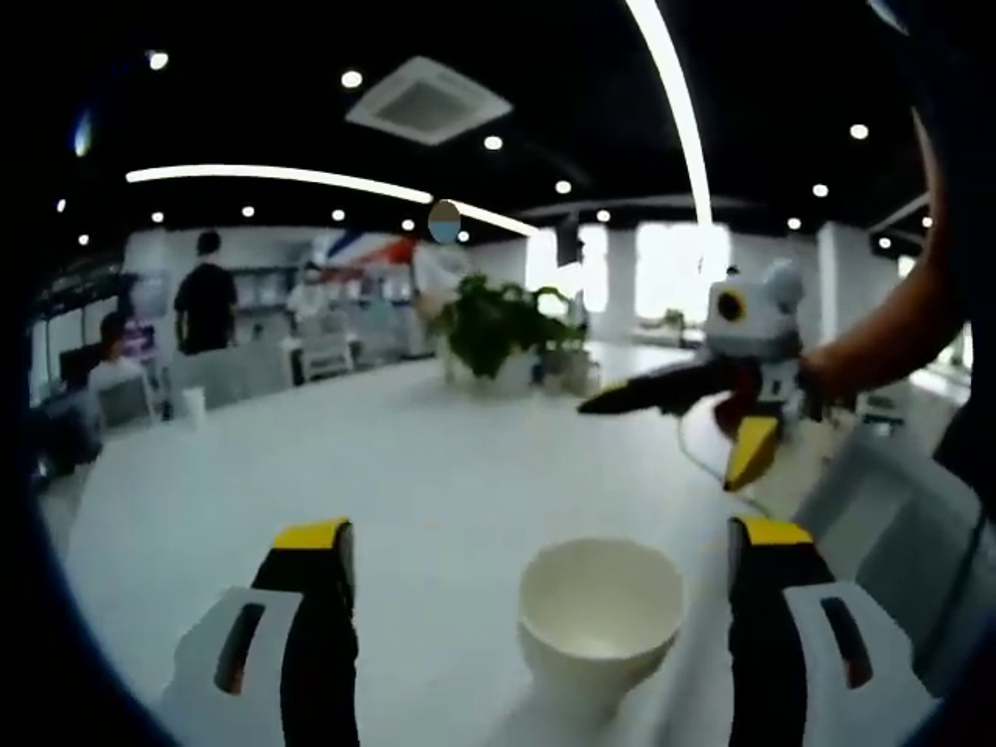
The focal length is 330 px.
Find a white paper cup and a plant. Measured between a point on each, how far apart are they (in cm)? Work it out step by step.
White paper cup: pixel (599, 599), depth ~ 12.7 cm
Plant: pixel (489, 326), depth ~ 74.2 cm
Difference across the image ~ 26.0 cm
Depth difference = 74.2 - 12.7 = 61.5 cm
Straight-line distance = sqrt(difference across the image**2 + depth difference**2) = sqrt(26.0**2 + 61.5**2) = 66.8 cm
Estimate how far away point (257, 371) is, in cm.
78.2
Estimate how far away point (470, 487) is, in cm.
40.3
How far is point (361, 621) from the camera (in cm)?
18.2
